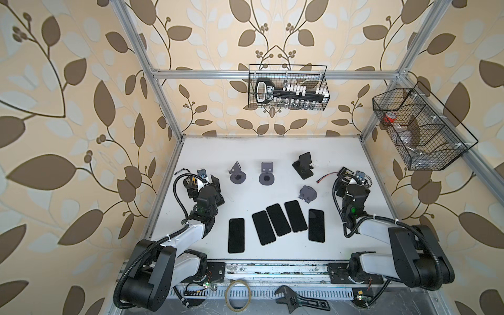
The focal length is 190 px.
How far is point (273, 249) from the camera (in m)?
0.824
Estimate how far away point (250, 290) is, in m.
0.720
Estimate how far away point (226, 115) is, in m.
1.145
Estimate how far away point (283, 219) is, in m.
0.891
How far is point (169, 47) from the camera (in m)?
0.865
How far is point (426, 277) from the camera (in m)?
0.414
